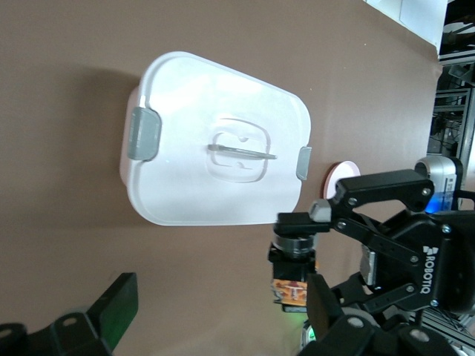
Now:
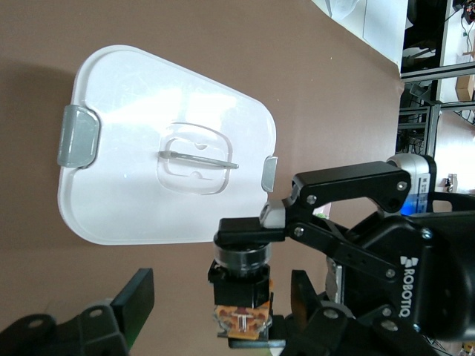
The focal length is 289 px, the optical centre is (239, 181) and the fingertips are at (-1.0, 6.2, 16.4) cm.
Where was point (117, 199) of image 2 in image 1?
[175, 187]
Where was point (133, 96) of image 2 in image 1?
[187, 97]
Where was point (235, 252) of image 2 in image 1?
[290, 239]
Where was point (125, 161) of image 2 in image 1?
[181, 154]
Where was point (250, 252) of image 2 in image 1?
[302, 240]
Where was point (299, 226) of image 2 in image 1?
[341, 221]
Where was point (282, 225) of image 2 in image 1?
[328, 220]
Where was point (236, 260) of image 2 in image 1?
[290, 245]
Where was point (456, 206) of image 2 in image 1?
out of view
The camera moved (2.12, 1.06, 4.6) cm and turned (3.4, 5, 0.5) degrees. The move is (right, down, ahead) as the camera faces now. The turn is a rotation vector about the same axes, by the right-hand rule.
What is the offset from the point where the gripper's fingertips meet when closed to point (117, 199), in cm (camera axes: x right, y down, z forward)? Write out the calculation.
Match in image 1: (175, 187)
Lens distortion: small
Without the rotation = (175, 187) rotated by (-3.4, -5, -0.5) degrees = (148, 205)
Parallax in x = 148 - 117 = 31 px
Pixels from centre = 148 - 239 = -91 px
Depth = (focal length × move right - pixels from centre × move ahead) / parallax = (289 × 2.12 - (-91) × 4.6) / 31 = (612.68 - (-418.6)) / 31 = 1031.28 / 31 = 33.3 cm
Right of the camera = (x - centre x) × depth / focal length = (117 - 239) × 33.3 / 289 = -14.1 cm
Down from the camera = (y - centre y) × depth / focal length = (199 - 181) × 33.3 / 289 = 2.1 cm
From the fingertips = (right, down, depth) - fingertips = (-14.1, 2.1, 33.3) - (-1.0, 6.2, 16.4) = (-13.1, -4.1, 16.9) cm
Between the fingers? no
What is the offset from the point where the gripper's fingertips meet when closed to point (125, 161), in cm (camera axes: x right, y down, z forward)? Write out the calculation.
Match in image 1: (181, 154)
Lens distortion: small
Without the rotation = (181, 154) rotated by (-3.4, -5, -0.5) degrees = (154, 171)
Parallax in x = 154 - 125 = 29 px
Pixels from centre = 154 - 239 = -85 px
Depth = (focal length × move right - pixels from centre × move ahead) / parallax = (289 × 2.12 - (-85) × 4.6) / 29 = (612.68 - (-391)) / 29 = 1003.68 / 29 = 34.6 cm
Right of the camera = (x - centre x) × depth / focal length = (125 - 239) × 34.6 / 289 = -13.6 cm
Down from the camera = (y - centre y) × depth / focal length = (161 - 181) × 34.6 / 289 = -2.4 cm
From the fingertips = (right, down, depth) - fingertips = (-13.6, -2.4, 34.6) - (-1.0, 6.2, 16.4) = (-12.6, -8.6, 18.2) cm
Between the fingers? no
